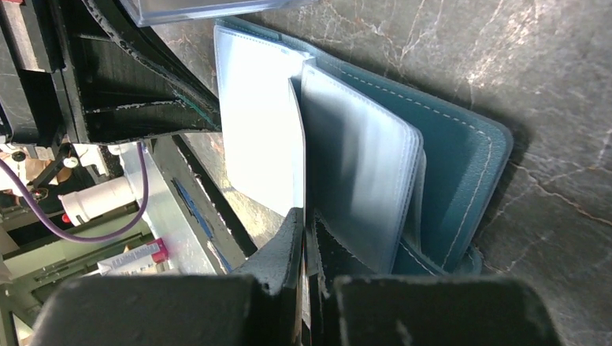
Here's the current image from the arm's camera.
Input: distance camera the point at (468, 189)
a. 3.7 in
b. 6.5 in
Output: a.
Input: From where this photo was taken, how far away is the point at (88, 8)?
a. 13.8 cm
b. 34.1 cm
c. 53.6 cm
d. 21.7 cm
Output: a.
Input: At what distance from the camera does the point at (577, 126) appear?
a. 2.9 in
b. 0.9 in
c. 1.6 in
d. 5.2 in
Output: a.
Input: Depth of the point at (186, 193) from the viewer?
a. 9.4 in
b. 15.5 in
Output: b.
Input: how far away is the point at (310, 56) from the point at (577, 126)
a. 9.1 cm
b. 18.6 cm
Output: a.
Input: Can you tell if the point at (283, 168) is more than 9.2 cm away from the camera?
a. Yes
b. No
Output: a.
